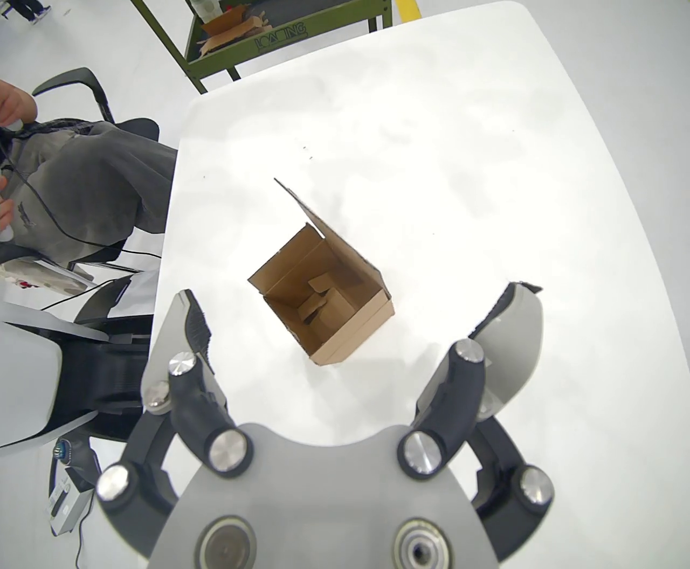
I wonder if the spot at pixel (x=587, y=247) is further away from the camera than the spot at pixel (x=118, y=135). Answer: No
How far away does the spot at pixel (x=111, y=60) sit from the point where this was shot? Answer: Roughly 176.9 cm
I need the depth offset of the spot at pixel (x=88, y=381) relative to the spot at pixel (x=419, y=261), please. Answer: Roughly 30.9 cm
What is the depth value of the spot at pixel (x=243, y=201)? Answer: Roughly 35.8 cm
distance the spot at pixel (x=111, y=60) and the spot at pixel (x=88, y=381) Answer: Roughly 250.0 cm
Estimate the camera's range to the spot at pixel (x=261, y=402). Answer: Roughly 28.5 cm
